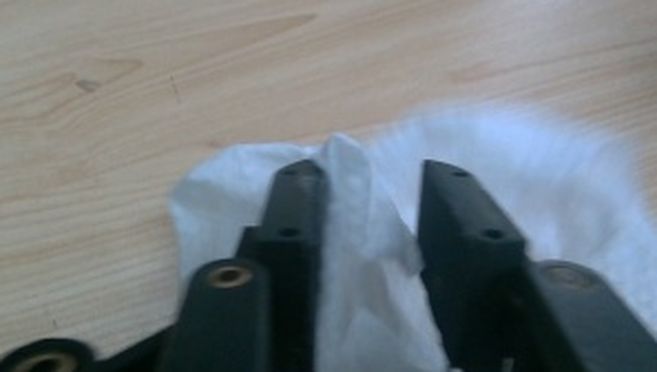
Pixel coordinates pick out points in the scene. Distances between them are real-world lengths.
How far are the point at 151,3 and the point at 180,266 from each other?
0.131m

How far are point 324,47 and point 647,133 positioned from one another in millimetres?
119

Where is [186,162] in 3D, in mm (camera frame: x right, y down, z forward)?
(-47, -8, 161)

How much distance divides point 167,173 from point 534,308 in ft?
0.409

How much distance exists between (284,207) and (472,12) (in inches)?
5.96

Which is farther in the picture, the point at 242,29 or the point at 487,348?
the point at 242,29

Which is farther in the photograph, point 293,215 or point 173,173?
point 173,173

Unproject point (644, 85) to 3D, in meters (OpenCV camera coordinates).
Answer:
(0.115, -0.037, 0.175)

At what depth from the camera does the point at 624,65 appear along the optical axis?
18.0 cm

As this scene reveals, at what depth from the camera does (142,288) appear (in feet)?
0.448

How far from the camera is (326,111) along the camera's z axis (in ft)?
0.562

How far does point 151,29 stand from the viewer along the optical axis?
0.198 m

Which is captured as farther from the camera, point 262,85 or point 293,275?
point 262,85

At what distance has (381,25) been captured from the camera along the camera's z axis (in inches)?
7.71

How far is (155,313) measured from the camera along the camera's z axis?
13.3cm

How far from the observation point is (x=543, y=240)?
0.131 metres

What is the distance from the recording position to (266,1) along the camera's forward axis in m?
0.207
